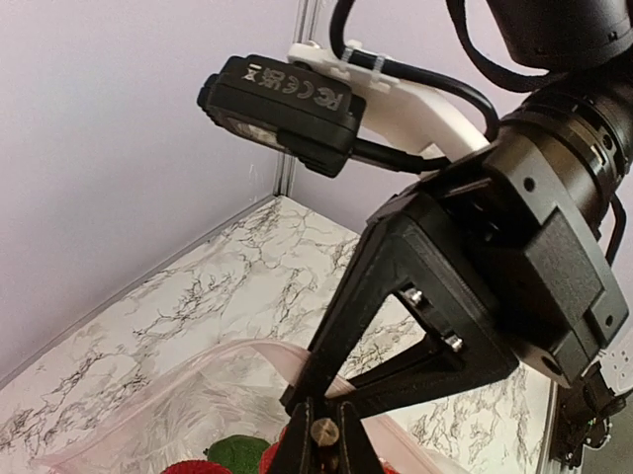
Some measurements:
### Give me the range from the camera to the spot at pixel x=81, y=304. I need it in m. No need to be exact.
0.44 meters

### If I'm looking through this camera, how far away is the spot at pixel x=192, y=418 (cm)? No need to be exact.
35 centimeters

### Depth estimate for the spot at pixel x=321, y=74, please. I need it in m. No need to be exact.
0.10 meters

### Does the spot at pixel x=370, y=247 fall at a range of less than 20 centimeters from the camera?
Yes

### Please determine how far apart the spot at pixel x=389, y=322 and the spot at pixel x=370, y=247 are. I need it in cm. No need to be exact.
48 centimeters

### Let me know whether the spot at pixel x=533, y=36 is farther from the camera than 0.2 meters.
No

